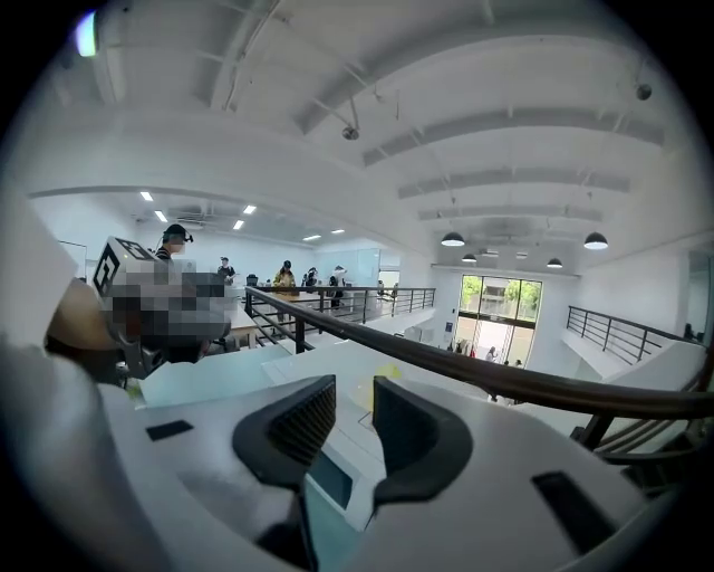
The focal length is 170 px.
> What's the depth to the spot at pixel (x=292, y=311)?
1.0 m.
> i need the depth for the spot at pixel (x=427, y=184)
3.6 m.
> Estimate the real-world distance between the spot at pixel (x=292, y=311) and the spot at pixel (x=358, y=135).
2.0 m.
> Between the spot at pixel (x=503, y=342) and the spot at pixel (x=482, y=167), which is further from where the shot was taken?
The spot at pixel (x=503, y=342).
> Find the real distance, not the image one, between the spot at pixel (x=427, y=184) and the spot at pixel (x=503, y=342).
6.4 m.
